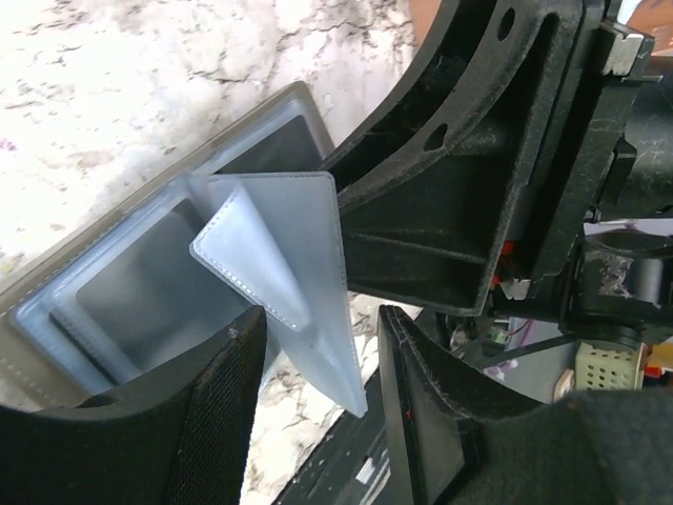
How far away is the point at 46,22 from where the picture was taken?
0.453 ft

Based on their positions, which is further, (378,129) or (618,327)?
(618,327)

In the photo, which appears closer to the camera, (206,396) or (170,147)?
(206,396)

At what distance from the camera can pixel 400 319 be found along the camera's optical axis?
0.125m

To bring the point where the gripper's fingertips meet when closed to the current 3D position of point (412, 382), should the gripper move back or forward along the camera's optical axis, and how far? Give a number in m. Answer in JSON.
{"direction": "back", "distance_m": 0.064}

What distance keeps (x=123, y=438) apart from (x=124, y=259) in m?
0.109

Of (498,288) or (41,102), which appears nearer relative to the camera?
(41,102)

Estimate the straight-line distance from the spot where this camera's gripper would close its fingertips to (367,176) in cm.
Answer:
4.8

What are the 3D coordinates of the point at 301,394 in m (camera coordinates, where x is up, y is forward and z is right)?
(-0.074, 0.239, -0.018)

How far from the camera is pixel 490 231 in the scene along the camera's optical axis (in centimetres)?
14.2

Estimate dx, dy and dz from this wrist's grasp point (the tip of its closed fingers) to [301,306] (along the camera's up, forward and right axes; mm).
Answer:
(2, 10, -7)

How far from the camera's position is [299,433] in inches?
9.46

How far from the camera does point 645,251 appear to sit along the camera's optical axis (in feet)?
1.047

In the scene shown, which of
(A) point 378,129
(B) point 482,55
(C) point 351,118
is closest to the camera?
(B) point 482,55

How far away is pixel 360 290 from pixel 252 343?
0.186ft

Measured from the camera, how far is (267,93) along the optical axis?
0.676 ft

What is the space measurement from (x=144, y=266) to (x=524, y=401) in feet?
0.416

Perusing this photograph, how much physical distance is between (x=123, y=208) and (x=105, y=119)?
0.099 ft

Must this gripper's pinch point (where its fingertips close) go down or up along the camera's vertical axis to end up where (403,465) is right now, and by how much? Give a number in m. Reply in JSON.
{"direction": "down", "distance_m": 0.023}

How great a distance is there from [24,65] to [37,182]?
3.4cm

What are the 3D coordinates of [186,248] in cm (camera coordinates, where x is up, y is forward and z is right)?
(0.1, 16.6, -5.4)

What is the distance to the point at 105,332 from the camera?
0.473 feet

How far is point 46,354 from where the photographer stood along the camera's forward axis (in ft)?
0.441

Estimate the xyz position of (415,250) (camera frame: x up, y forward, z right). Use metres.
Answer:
(0.001, 0.158, 0.028)

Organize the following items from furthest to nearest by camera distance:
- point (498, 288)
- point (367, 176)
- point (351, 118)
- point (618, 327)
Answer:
point (498, 288)
point (618, 327)
point (351, 118)
point (367, 176)

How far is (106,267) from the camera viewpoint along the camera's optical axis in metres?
0.144

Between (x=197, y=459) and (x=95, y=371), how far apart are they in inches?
3.43
